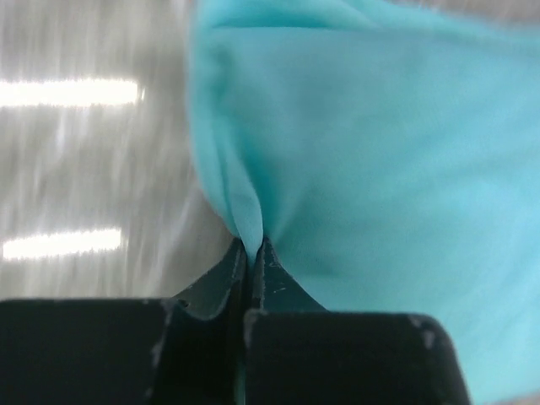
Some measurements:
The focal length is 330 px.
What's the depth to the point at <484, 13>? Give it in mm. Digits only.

149

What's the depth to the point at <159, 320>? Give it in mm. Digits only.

33

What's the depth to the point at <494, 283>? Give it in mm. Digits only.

176

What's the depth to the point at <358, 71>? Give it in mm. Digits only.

134

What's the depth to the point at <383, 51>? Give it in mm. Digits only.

135

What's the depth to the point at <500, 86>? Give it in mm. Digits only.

149

